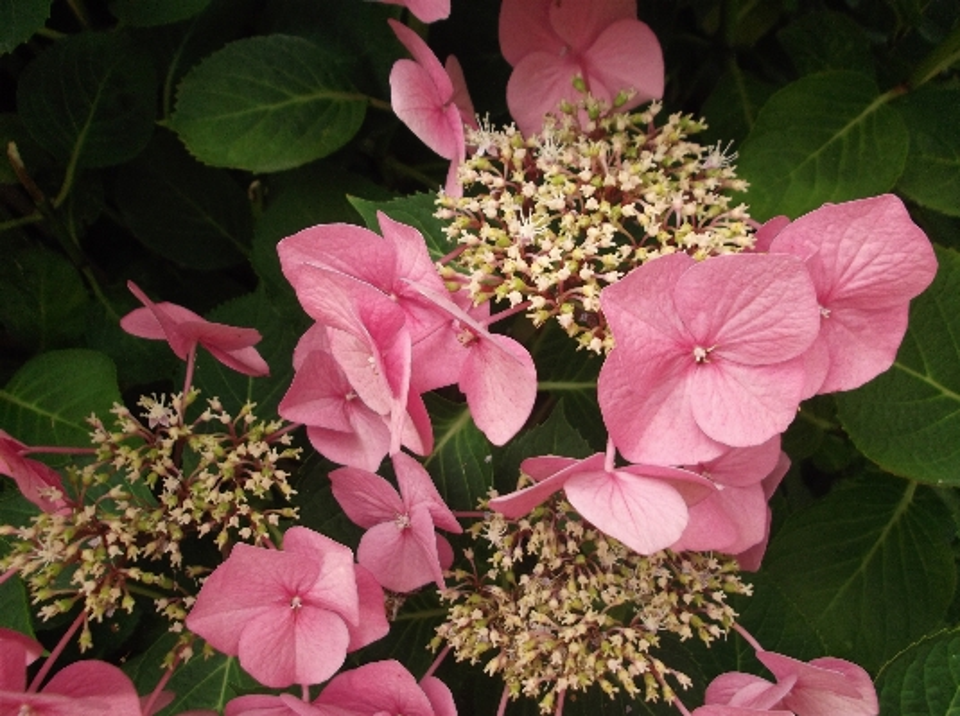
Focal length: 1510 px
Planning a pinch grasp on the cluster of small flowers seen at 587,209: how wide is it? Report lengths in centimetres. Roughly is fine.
6cm
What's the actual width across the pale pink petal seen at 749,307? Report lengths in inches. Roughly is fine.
1in
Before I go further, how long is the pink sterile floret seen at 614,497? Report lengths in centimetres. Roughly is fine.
4cm
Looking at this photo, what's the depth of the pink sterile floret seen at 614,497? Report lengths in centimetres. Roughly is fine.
28cm
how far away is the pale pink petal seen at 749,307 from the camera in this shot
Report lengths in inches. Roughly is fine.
11in
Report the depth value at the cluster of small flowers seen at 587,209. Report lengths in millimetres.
313mm
